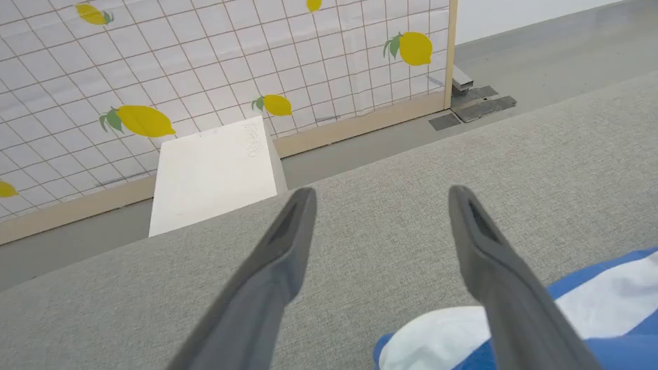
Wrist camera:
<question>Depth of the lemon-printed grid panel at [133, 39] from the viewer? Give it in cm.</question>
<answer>Roughly 60.2 centimetres</answer>
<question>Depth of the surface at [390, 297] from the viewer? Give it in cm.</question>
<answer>Roughly 21.8 centimetres</answer>
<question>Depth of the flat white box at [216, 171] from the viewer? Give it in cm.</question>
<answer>Roughly 67.7 centimetres</answer>
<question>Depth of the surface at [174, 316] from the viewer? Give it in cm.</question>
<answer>Roughly 24.3 centimetres</answer>
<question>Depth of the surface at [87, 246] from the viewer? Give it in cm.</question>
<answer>Roughly 78.6 centimetres</answer>
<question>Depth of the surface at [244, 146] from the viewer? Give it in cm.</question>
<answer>Roughly 71.2 centimetres</answer>
